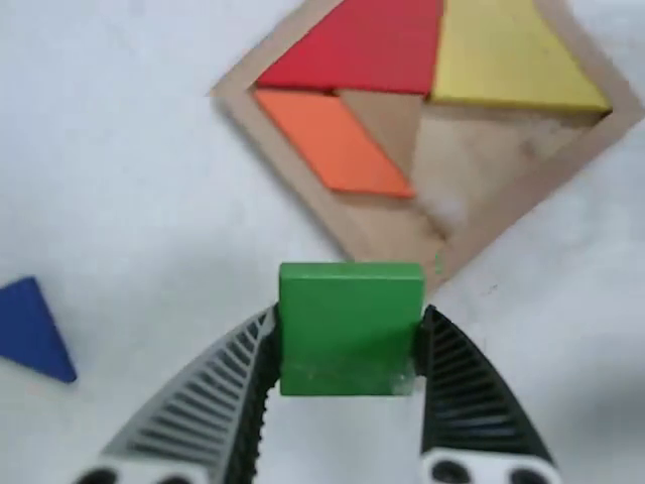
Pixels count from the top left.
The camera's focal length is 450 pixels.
| estimated depth of the square wooden tray at pixel column 280, row 151 (centimeters) | 17.8 |
| point column 125, row 358 distance to camera (centimeters) | 19.3 |
| point column 533, row 145 observed depth (centimeters) | 17.8 |
